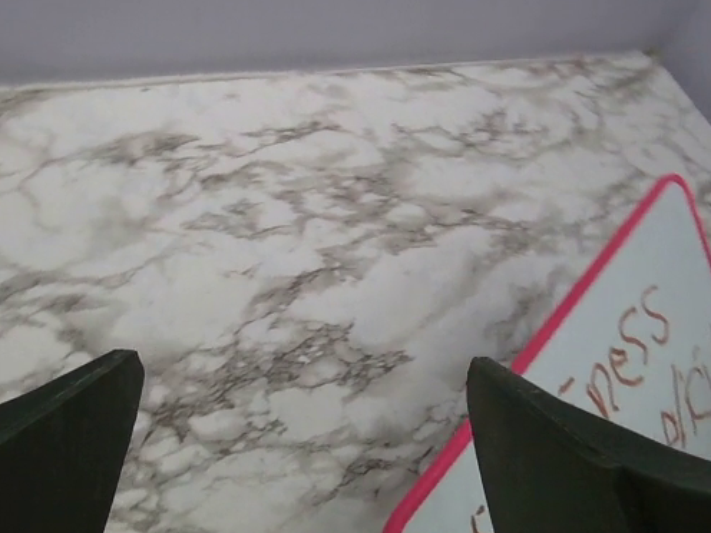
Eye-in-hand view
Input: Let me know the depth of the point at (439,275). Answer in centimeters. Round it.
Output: I'd say 52 cm.
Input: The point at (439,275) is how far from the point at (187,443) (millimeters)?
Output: It's about 264 mm.
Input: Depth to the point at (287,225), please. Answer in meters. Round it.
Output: Approximately 0.50 m.
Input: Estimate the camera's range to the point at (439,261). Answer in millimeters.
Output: Somewhere near 526 mm.
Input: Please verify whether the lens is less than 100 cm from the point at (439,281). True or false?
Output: true
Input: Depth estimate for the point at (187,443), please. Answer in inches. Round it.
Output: 15 in.
